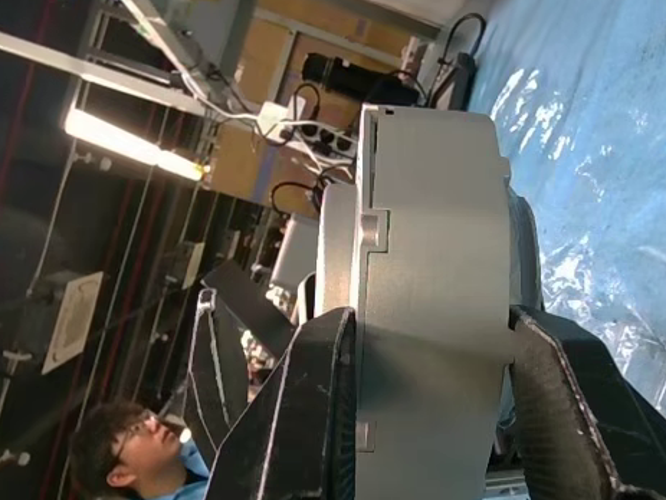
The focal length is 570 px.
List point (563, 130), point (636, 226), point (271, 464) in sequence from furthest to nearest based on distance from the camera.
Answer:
point (563, 130) → point (636, 226) → point (271, 464)

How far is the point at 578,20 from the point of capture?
43.3cm

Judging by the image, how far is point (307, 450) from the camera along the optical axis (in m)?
0.064

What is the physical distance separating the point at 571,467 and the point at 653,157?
0.808 ft

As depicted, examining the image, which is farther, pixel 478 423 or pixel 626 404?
pixel 478 423

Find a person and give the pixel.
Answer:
[148, 479]

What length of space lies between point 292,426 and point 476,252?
0.146 feet

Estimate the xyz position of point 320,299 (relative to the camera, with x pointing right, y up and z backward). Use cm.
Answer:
(-0.2, -1.0, -10.9)

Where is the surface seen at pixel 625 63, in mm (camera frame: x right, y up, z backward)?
(173, 110, -330)

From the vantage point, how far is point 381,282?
94mm

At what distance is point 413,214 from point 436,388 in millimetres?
30

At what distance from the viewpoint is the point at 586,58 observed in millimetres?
394

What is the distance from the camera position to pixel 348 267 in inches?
4.22

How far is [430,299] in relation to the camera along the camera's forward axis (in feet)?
0.306

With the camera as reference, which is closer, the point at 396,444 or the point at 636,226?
the point at 396,444

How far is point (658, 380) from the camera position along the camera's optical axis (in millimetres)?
209

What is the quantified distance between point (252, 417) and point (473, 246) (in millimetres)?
47

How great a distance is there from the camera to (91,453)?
121.6 cm
